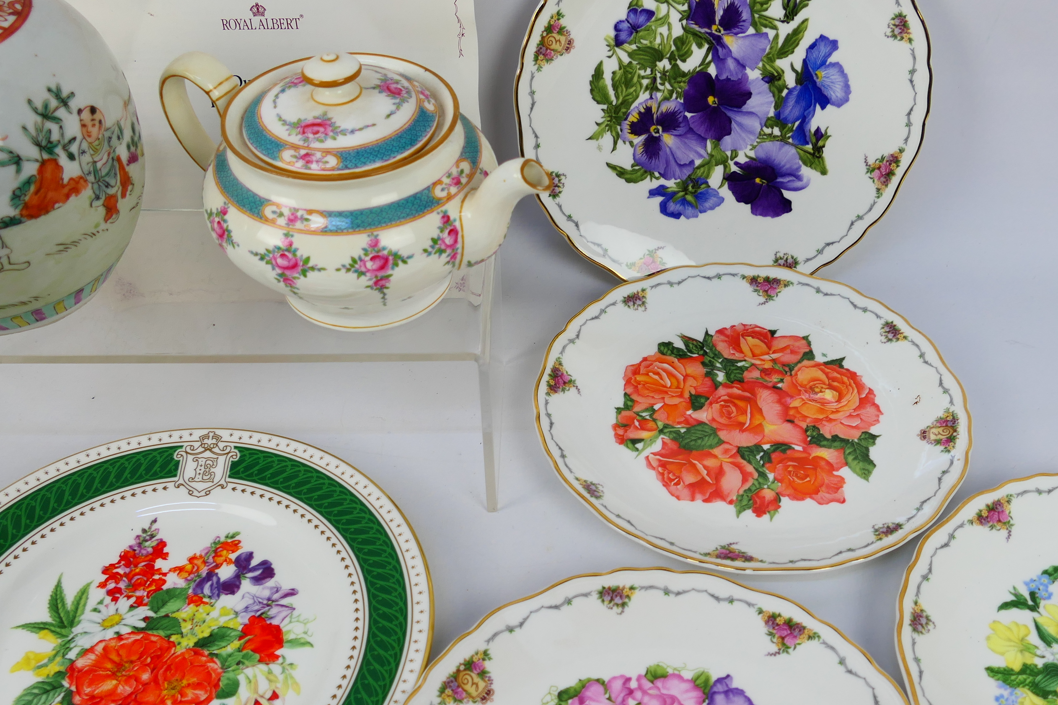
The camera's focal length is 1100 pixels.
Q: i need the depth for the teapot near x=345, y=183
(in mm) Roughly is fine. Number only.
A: 422
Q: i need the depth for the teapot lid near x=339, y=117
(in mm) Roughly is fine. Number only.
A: 426
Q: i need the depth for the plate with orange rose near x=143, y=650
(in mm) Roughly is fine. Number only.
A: 476
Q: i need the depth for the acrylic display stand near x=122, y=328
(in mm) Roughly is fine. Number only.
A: 524
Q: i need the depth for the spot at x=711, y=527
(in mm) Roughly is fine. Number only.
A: 530
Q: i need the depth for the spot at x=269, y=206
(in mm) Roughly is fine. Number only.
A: 431
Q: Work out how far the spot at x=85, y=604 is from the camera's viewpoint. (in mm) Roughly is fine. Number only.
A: 489
